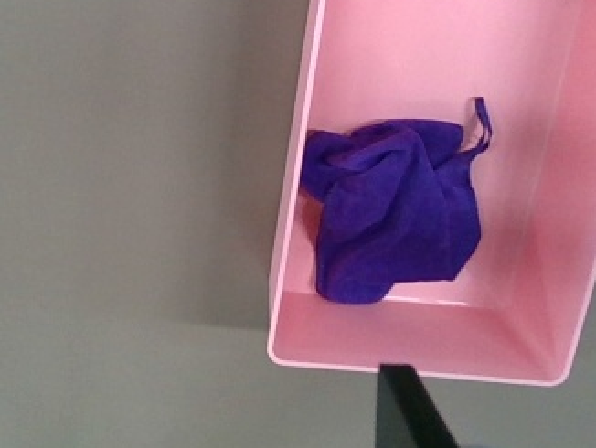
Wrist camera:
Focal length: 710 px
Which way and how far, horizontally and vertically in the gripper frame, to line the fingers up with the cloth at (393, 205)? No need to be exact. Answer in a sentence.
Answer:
Move the gripper 6 inches to the right and 2 inches down.
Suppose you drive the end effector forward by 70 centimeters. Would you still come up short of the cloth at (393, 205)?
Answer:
no
